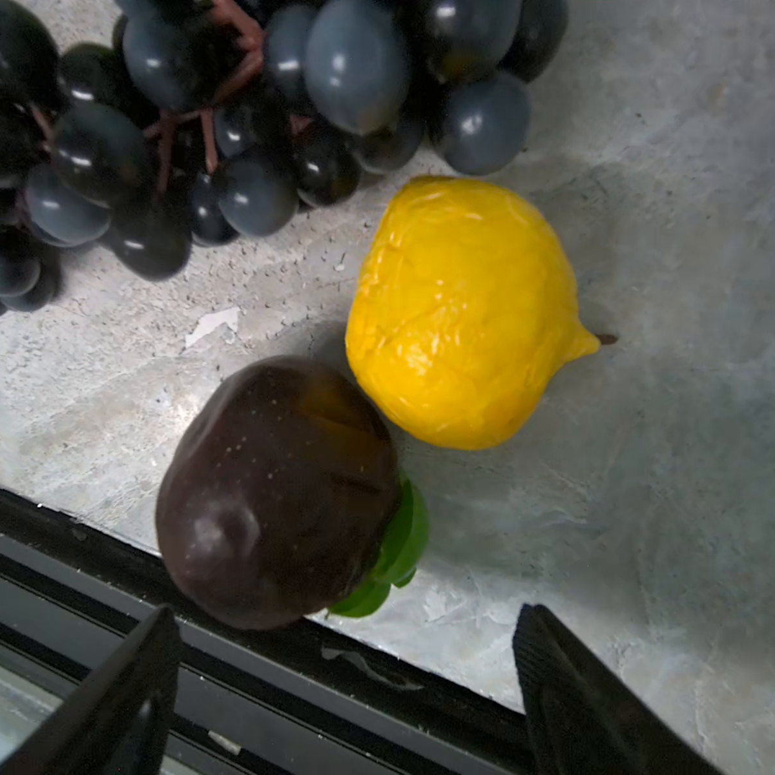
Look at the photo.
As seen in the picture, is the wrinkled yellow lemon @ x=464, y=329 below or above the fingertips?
In the picture, the wrinkled yellow lemon @ x=464, y=329 is above the fingertips.
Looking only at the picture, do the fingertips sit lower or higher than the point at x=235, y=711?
The fingertips are higher in the picture.
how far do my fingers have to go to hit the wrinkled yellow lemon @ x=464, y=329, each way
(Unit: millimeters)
22 millimeters right, 61 millimeters up and 11 millimeters forward to get there.
